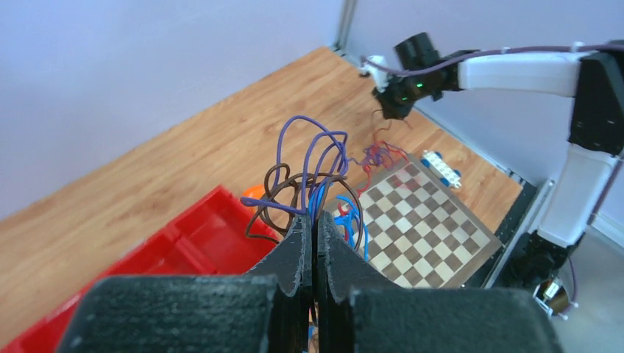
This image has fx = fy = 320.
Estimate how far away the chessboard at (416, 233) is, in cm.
64.2
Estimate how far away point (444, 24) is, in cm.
79.9
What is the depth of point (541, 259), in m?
0.580
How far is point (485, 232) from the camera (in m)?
0.693
